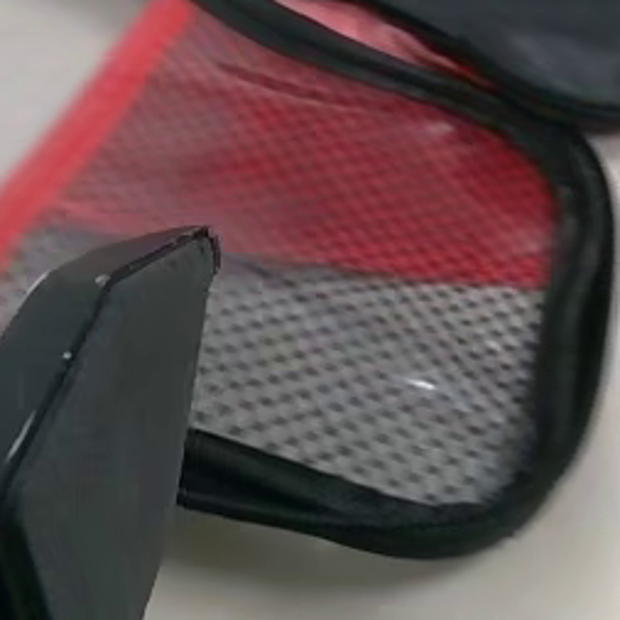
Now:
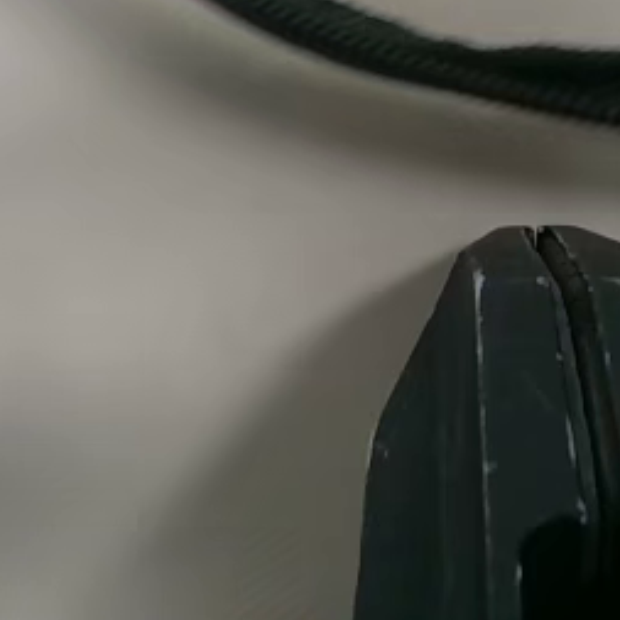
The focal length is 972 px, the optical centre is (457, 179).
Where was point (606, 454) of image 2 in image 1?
on the gripper
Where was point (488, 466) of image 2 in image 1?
on the gripper
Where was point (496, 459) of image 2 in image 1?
on the gripper
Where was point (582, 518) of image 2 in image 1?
on the gripper
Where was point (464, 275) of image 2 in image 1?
on the gripper
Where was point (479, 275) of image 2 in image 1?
on the gripper
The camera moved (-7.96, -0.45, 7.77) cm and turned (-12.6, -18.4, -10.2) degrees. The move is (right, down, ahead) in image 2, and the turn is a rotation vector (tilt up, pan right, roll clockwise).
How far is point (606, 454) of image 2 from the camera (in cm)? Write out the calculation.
In image 1: it moves with the camera, so can't triangulate
Depth by eye ≈ 6.2 cm
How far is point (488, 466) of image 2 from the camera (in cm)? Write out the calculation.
In image 1: it moves with the camera, so can't triangulate
Depth by eye ≈ 6.1 cm
